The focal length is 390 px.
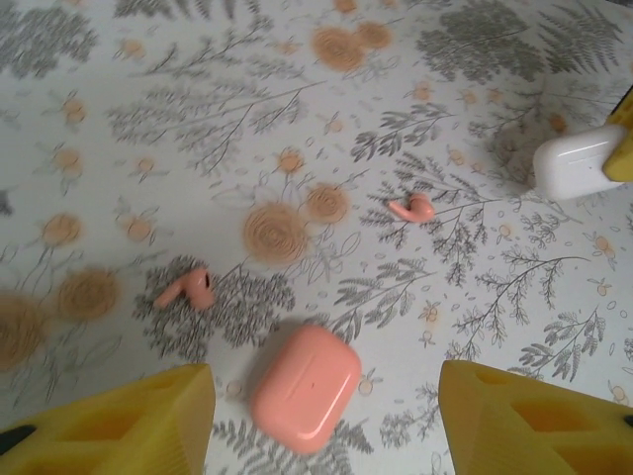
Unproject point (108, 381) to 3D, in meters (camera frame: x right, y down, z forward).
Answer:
(-0.104, 0.070, 0.187)

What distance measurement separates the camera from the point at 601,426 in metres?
0.06

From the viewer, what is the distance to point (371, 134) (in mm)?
289

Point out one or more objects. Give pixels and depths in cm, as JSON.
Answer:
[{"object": "closed coral charging case", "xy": [305, 388], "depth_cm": 19.1}, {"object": "floral desk", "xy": [496, 327], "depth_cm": 25.6}]

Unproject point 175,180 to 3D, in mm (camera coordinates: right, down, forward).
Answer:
(-88, -35, 234)

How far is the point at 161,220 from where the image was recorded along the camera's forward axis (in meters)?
0.22

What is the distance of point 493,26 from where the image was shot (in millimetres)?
382

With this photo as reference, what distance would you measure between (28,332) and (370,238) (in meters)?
0.19

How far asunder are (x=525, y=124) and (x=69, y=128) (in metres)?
0.35

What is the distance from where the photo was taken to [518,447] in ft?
0.20

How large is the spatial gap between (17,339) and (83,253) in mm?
50

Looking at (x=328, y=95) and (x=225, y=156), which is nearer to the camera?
(x=225, y=156)

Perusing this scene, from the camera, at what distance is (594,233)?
0.31 m

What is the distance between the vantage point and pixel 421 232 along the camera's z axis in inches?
10.56

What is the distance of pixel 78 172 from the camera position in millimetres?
220

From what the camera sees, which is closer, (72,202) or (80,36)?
(72,202)

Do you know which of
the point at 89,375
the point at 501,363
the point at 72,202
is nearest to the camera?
the point at 89,375
